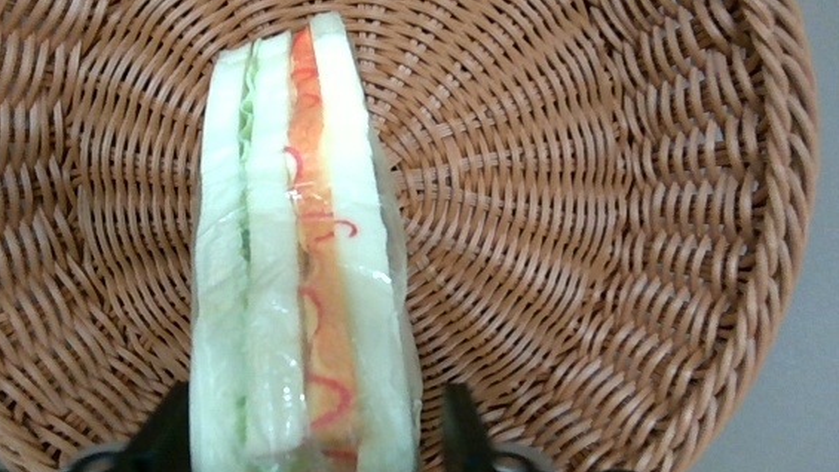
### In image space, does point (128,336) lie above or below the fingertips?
above

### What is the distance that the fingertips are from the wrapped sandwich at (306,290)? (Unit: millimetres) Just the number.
47

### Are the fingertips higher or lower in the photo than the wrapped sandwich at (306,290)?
lower

